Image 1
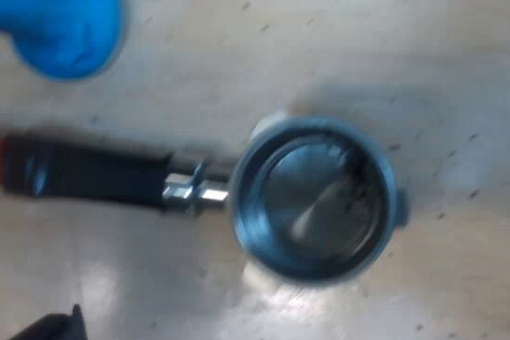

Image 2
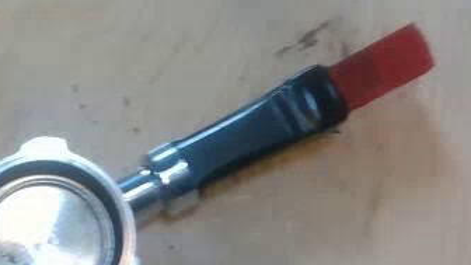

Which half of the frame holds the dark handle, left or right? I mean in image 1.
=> Left.
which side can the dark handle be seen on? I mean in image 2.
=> Right.
